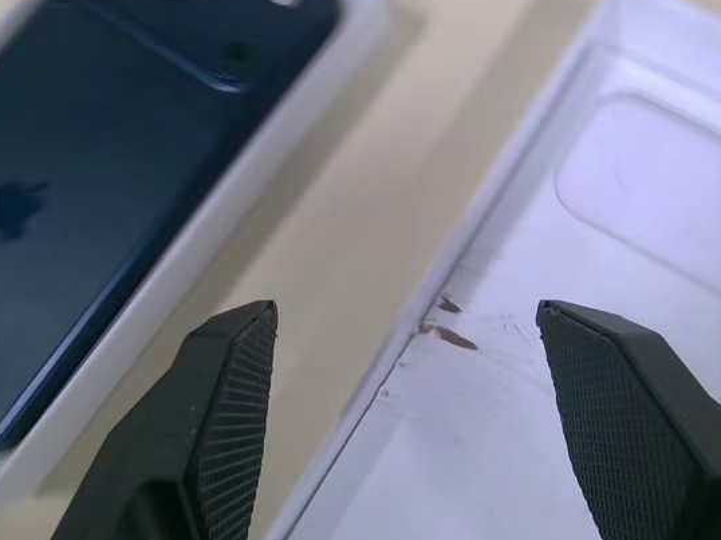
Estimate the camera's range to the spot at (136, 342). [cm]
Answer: 14.6 cm
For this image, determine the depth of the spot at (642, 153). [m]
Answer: 0.153 m
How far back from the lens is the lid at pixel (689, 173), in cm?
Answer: 15.0 cm
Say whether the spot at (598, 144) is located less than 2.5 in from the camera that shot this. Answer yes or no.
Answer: no
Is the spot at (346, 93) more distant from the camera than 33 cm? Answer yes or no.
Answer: no
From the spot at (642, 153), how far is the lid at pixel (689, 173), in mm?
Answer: 14 mm
